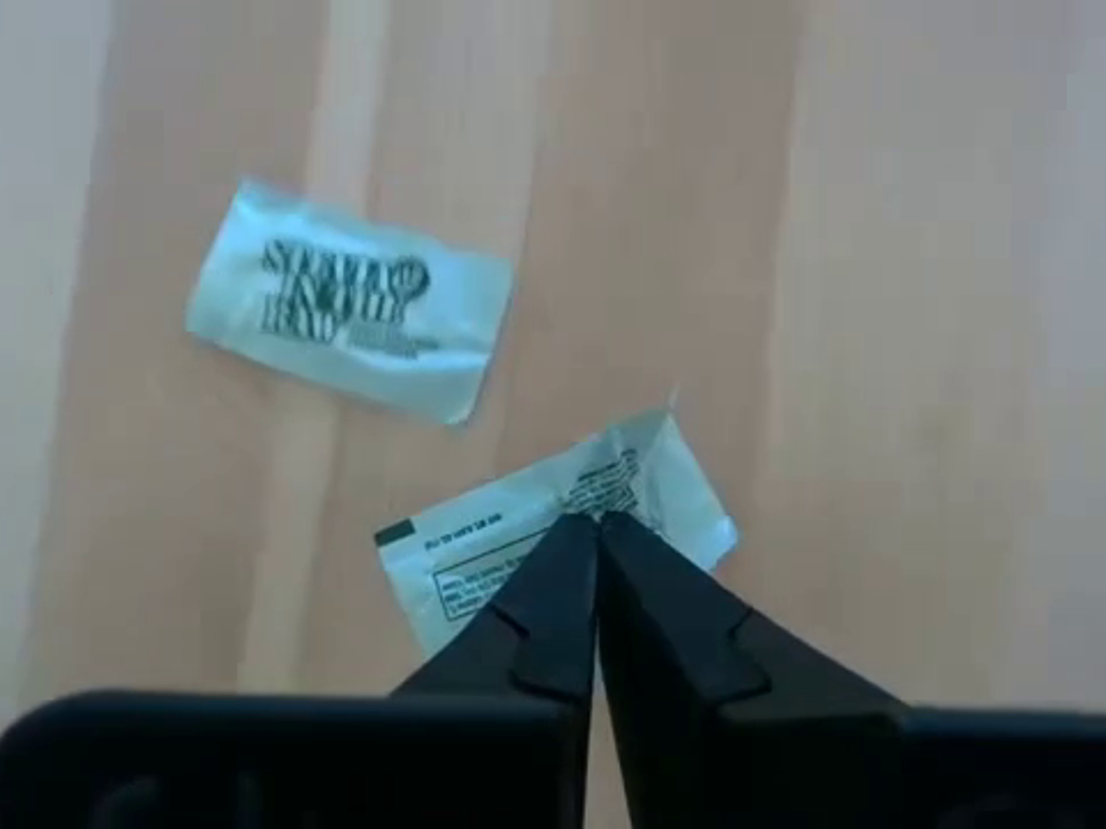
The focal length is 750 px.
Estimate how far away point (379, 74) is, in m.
0.149
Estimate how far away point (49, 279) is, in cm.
15.4
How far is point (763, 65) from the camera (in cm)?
14.2
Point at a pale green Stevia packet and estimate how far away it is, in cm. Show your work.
Position in the image: (339, 298)
Edge pixels: (208, 257), (494, 348)
Apparent size = sqrt((494 - 208)^2 + (348 - 257)^2) = 300 px
Actual size: about 6.1 cm
Distance = focal length * actual size / apparent size = 750 * 6.1 / 300 = 15.2 cm
